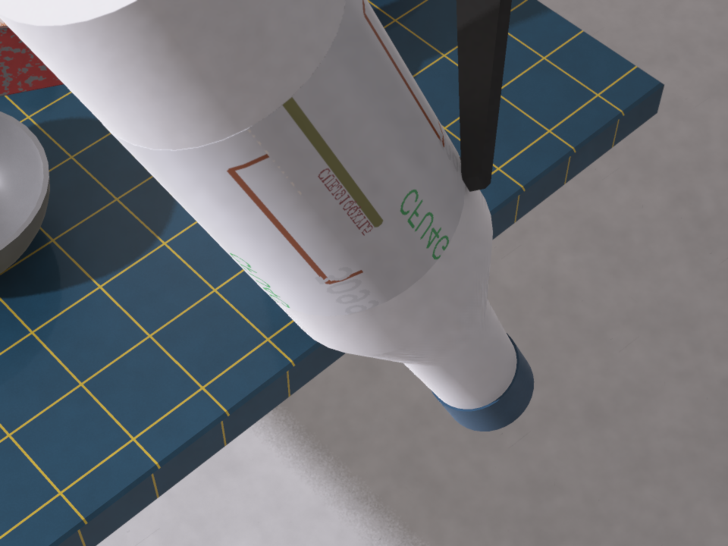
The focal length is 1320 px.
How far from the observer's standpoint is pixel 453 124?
2.662 feet

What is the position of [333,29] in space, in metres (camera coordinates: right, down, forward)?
(-0.006, -0.047, 0.256)

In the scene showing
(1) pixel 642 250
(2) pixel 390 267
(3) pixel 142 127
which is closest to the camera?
(3) pixel 142 127

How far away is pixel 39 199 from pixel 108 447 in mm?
141

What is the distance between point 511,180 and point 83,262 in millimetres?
253

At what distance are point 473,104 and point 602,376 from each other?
1269 millimetres

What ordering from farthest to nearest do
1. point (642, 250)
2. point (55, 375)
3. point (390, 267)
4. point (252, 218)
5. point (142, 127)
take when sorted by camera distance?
point (642, 250) > point (55, 375) > point (390, 267) > point (252, 218) > point (142, 127)

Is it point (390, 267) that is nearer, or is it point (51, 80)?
point (390, 267)

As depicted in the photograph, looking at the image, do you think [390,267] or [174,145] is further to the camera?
[390,267]

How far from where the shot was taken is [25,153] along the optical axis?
751mm

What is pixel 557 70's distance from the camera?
2.757ft

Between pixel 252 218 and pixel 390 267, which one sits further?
pixel 390 267

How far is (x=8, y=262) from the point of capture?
2.317 feet

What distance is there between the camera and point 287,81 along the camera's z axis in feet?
0.823

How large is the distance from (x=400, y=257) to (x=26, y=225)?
437 millimetres

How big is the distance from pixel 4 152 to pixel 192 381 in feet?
0.603

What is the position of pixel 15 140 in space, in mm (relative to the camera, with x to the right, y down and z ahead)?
(-198, -75, 753)

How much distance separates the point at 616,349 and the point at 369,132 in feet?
4.422

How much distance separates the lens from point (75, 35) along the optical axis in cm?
22.9

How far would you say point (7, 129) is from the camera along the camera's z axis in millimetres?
752

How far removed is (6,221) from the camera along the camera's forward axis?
2.485 feet

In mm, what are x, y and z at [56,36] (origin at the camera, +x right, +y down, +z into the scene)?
(-54, -41, 230)

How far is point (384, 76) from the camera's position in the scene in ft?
0.907
